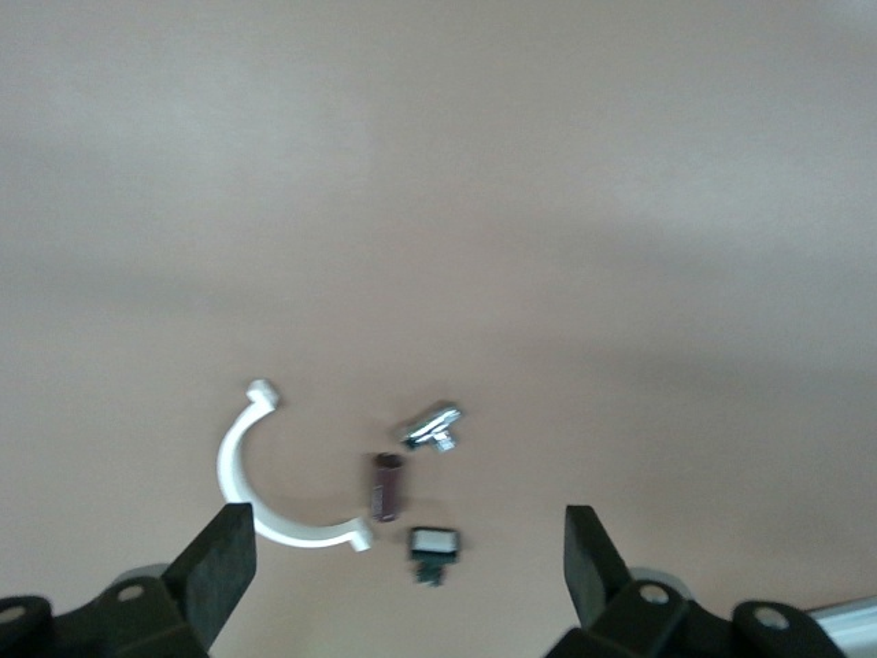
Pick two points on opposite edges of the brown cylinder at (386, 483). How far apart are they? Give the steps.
Real size ≈ 6.7 cm
Endpoints: (384, 522), (389, 453)
Size in pixels = √((389 − 384)² + (522 − 453)²) = 69 px
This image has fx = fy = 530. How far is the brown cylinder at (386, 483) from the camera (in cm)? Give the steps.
Distance = focal length × real size ÷ size in pixels = 530 × 6.7 ÷ 69 = 51.5 cm
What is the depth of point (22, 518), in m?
0.546
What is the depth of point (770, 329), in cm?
49.5
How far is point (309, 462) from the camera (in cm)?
53.1
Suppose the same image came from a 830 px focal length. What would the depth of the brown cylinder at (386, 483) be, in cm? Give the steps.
Distance = focal length × real size ÷ size in pixels = 830 × 6.7 ÷ 69 = 80.6 cm
